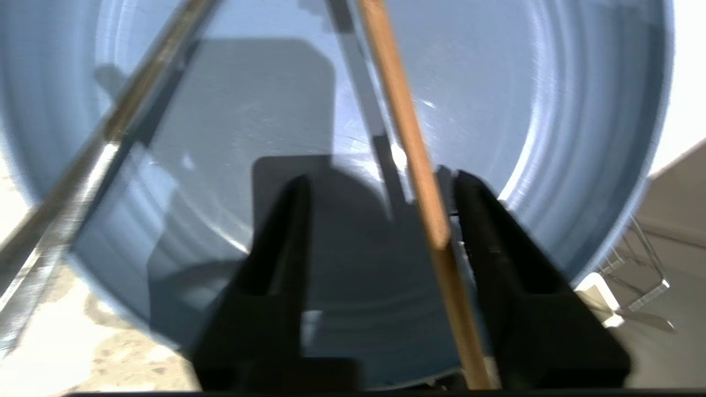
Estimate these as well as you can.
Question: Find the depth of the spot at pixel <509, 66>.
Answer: 130 mm

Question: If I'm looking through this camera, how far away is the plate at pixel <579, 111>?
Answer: 126 mm

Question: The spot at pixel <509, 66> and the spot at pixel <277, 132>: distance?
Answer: 89 mm

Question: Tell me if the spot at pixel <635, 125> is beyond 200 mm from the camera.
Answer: no

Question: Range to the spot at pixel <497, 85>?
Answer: 131 mm

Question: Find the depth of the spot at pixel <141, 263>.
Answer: 129 mm

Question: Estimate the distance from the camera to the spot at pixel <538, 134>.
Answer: 133 mm

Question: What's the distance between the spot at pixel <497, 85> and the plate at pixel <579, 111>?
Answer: 30 mm

